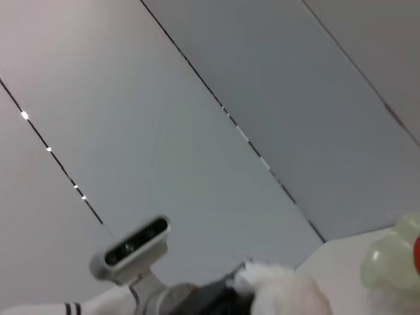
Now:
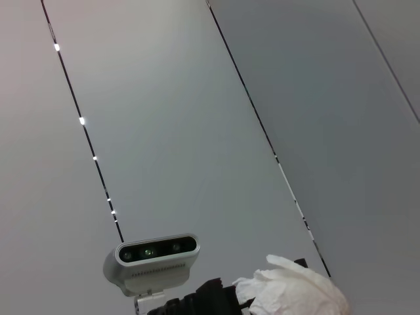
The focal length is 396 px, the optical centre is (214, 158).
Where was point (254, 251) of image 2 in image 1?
[222, 196]
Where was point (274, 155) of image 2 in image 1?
[219, 106]
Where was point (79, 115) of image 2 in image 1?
[20, 110]
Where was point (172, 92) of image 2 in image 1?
[108, 69]
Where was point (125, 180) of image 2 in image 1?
[85, 164]
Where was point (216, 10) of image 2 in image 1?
out of view
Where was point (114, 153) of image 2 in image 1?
[67, 140]
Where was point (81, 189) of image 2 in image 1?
[45, 183]
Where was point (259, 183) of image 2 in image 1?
[212, 135]
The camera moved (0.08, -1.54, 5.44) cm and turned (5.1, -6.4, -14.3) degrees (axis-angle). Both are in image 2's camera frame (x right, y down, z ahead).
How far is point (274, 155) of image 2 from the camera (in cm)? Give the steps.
In image 1: (219, 106)
Lens distortion: small
Without the rotation = (219, 106) rotated by (-5.1, 6.4, 14.3) degrees = (271, 149)
Disparity in y = 149 - 155 = -6 px, too small to triangulate
Depth ≈ 98.5 cm
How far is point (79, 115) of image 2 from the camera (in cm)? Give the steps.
In image 1: (20, 110)
Lens distortion: small
Without the rotation = (20, 110) rotated by (-5.1, 6.4, 14.3) degrees = (86, 108)
Disparity in x = 86 - 79 = 7 px, too small to triangulate
Depth ≈ 90.5 cm
